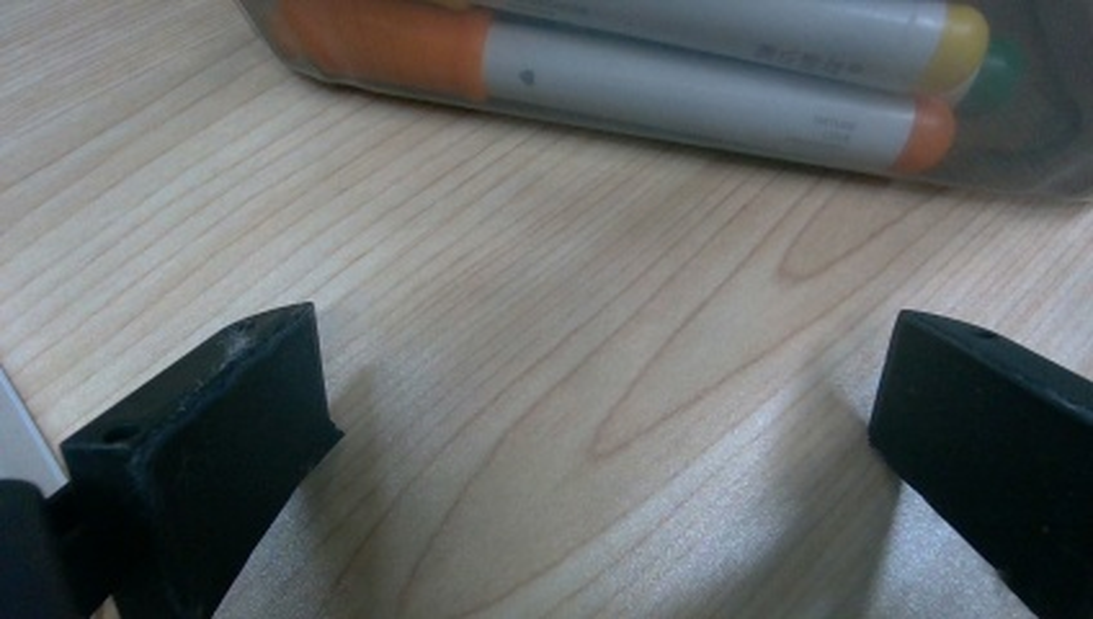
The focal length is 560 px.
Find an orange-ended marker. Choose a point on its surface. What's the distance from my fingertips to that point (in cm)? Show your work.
Where the fingertips would meet: pixel (594, 347), depth ≈ 11.4 cm
Orange-ended marker: pixel (473, 58), depth ≈ 11.4 cm
Ahead = object depth − fingertip depth = 11.4 − 11.4 = 0.0 cm
Right of the fingertips ≈ -2.5 cm
Down from the fingertips ≈ -5.9 cm
Distance = √(ahead² + right² + down²) = √(0.0² + (-2.5)² + (-5.9)²) = 6.4 cm
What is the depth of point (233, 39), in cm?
13.6
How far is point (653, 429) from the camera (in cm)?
9.8
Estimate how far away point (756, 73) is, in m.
0.111
